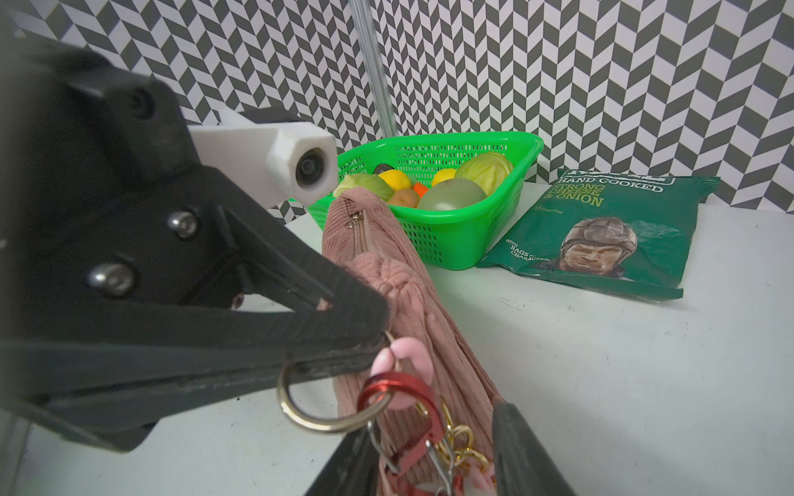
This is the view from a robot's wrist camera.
- If a point cloud filter discards everything nearer than a cutoff distance, which of the red clasp or the dark green crisp packet at (605, 231) could survive while the other is cut? Format: JSON
- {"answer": "the dark green crisp packet"}
- Reading the objects left to right like words in a sentence, does the red clasp come before or after the dark green crisp packet at (605, 231)? Format: JSON
- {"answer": "before"}
- If a push sent the red clasp sliding away from the dark green crisp packet at (605, 231), which direction would it head from the camera's viewpoint, left or right? Format: JSON
- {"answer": "left"}
- If each object's y is its pixel distance from the top edge of the image, which is farther from zero, the red clasp or the dark green crisp packet at (605, 231)? Format: JSON
- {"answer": "the red clasp"}
- Suppose a cable pulls the red clasp and the dark green crisp packet at (605, 231) toward the lens at the same speed. Does the red clasp arrive first? Format: JSON
- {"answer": "yes"}
- Does a band rising from the image's bottom edge touch the dark green crisp packet at (605, 231) before it touches the red clasp? Format: JSON
- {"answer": "no"}
